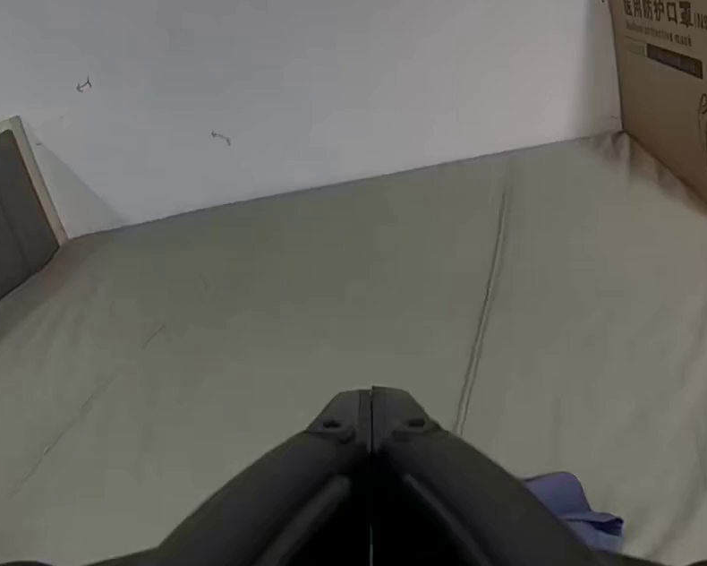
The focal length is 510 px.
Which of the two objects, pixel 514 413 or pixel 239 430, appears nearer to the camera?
pixel 514 413

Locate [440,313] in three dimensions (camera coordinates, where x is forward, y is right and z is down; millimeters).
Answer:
(645, 111, 40)

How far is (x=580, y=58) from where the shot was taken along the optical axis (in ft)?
3.20

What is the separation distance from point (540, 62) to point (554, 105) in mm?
106

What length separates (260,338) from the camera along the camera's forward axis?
2.264ft

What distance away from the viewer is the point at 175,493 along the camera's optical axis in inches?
18.86

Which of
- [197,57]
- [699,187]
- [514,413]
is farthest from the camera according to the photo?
[197,57]

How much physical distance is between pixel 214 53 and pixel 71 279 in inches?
24.42

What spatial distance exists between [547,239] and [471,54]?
51.4cm

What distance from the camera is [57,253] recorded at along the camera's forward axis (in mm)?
1256

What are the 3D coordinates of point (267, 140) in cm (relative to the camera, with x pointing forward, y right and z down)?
(115.8, -20.7, -33.4)

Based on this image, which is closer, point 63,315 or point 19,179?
point 63,315

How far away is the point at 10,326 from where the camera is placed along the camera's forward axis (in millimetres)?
909

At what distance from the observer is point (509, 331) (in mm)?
576

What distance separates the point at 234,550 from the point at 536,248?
2.333 feet

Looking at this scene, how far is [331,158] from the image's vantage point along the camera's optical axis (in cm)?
116.3

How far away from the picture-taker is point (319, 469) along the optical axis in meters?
0.09

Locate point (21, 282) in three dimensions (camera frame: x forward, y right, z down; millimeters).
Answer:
(1156, -866, 34)

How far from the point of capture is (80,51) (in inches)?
42.52

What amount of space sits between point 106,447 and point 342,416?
1.865 ft

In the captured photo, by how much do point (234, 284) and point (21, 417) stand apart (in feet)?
1.34

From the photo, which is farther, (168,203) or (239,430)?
(168,203)

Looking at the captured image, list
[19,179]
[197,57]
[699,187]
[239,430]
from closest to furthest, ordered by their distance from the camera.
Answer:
[239,430] < [699,187] < [197,57] < [19,179]
